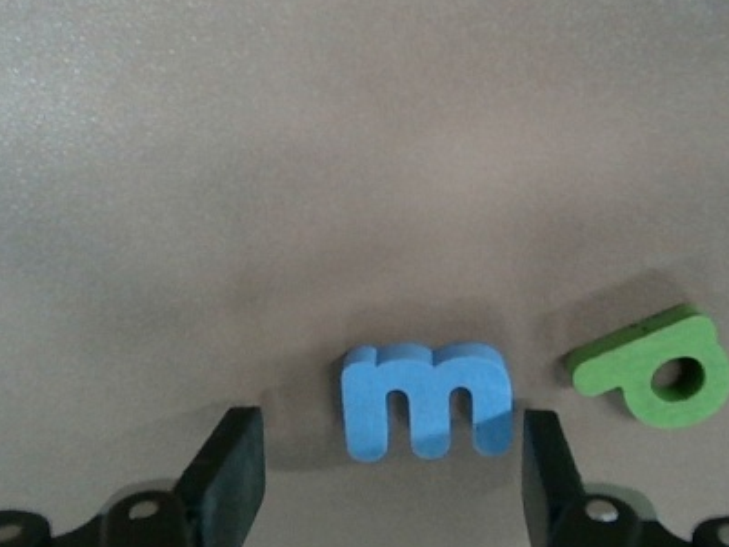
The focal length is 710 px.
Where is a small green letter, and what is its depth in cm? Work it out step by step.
Pixel: (624, 358)
Opposite edges: (632, 326), (673, 425)
Size in pixels = √((673 − 632)² + (425 − 326)²) = 107 px
Real size ≈ 2.4 cm
Distance = focal length × real size / size in pixels = 710 × 2.4 / 107 = 15.9 cm
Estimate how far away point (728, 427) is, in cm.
16.2
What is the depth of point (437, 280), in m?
0.15
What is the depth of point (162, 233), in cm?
14.9
